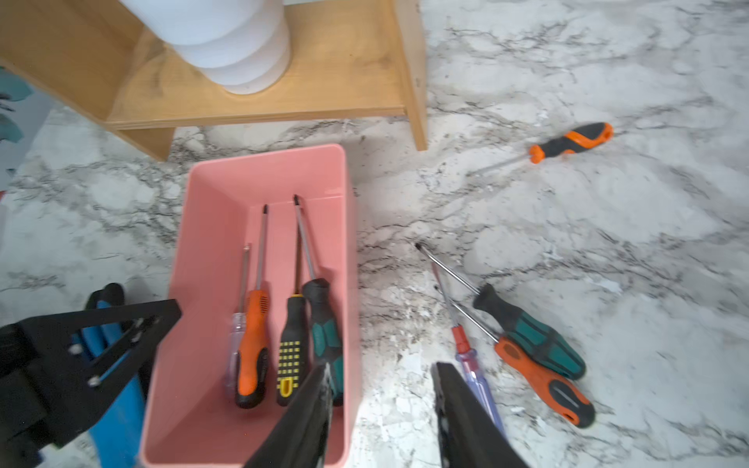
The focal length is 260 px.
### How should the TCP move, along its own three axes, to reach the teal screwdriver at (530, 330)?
0.133 meters to the right, 0.084 meters down, 0.106 meters forward

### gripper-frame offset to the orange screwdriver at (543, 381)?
0.139 meters to the right, 0.113 meters down, 0.082 meters forward

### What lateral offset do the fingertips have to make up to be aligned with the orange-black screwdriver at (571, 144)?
0.205 meters to the right

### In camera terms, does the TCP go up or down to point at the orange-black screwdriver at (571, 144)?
up

